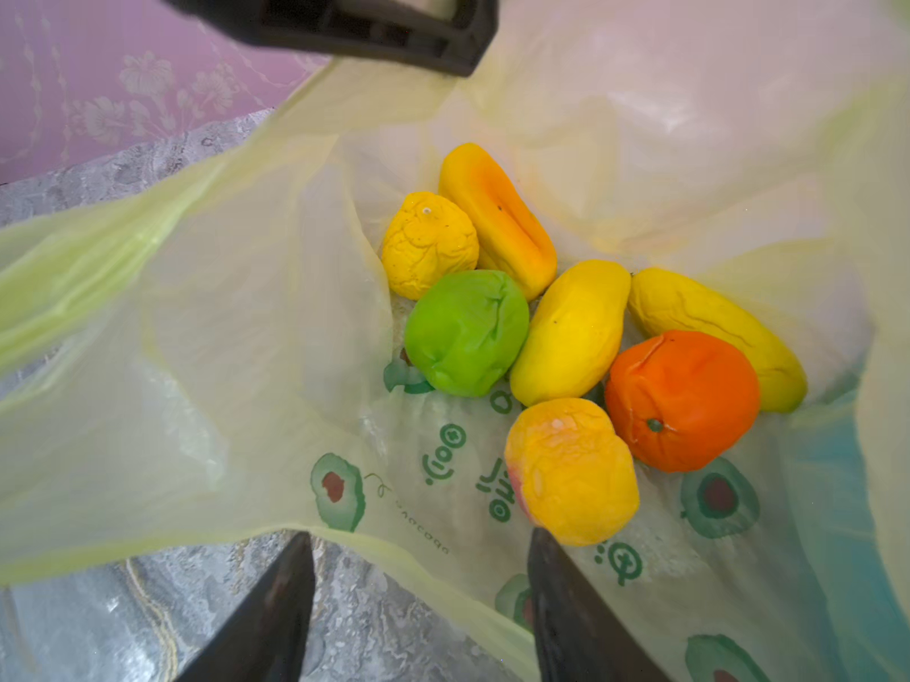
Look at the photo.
forward fingertip travel left to the green fruit near 466,332 - 12.5 centimeters.
sideways move to the orange-yellow fruit near 569,458 - Right by 7.1 centimeters.
fingertip plane to the orange-yellow fruit near 569,458 - 7.1 centimeters.
sideways alignment to the green fruit near 466,332 - Right by 2.9 centimeters.
